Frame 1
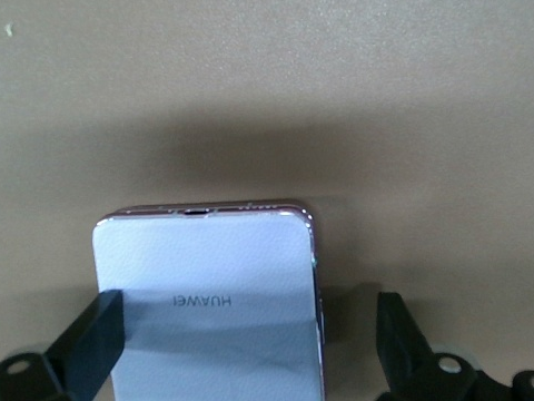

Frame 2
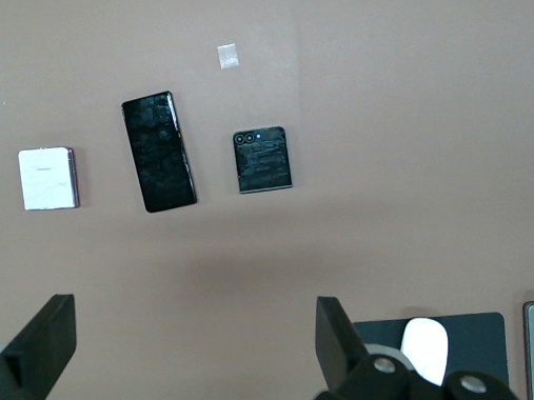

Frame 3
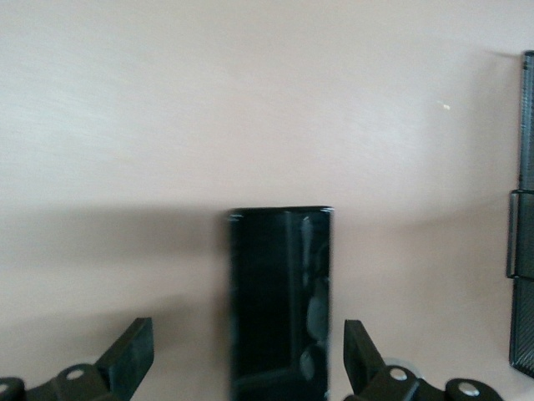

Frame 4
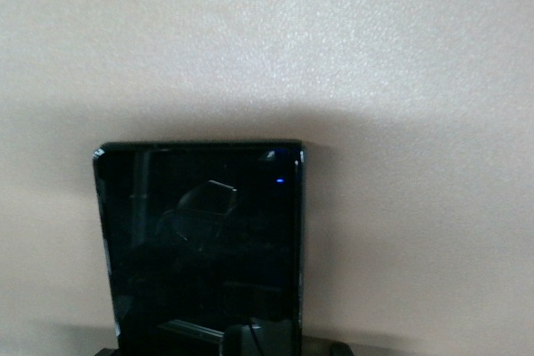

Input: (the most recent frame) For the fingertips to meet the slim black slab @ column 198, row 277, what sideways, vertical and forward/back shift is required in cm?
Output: left by 0.7 centimetres, then up by 4.5 centimetres, then back by 3.7 centimetres
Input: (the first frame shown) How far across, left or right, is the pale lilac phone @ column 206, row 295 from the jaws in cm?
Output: left by 1.3 centimetres
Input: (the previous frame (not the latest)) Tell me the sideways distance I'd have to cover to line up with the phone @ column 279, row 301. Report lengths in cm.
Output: right by 1.7 centimetres
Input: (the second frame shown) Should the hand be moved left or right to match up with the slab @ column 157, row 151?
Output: left
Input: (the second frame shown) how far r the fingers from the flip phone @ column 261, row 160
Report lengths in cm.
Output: ~39.6 centimetres
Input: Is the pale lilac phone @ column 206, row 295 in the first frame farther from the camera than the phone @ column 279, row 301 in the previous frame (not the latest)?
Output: no
